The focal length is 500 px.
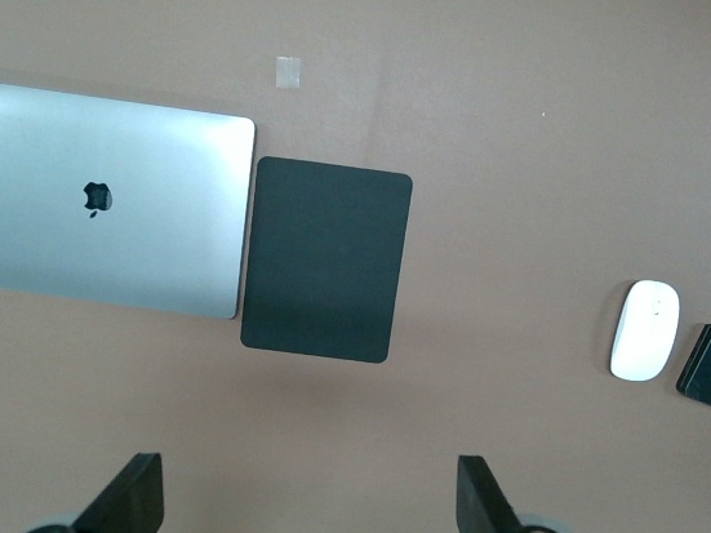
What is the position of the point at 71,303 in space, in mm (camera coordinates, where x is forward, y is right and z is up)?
(534, -310, -41)

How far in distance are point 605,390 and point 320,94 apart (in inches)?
17.73

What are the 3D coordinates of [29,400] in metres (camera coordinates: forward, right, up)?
(0.548, -0.370, -0.152)

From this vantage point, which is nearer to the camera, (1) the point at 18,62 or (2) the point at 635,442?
(1) the point at 18,62

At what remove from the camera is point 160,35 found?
49.7 cm

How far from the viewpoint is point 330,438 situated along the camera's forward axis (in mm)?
565

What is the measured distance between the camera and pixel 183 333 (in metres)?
0.542

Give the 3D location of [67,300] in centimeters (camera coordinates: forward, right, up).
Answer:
(53.3, -31.4, -3.7)

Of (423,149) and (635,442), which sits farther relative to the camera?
(635,442)

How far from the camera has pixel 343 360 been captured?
552mm

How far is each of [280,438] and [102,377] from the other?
0.692 feet

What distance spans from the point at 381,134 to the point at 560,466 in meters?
0.428

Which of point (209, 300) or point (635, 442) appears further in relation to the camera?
point (635, 442)

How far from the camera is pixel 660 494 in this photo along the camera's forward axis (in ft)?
1.925

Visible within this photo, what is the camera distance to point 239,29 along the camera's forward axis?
498 mm

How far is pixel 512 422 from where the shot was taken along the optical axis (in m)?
0.568

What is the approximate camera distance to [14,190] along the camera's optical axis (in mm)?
502

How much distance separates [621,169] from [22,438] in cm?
72.5

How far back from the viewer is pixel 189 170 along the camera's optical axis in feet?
1.659

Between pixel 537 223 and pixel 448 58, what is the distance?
0.194 meters

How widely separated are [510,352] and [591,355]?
9.2 cm
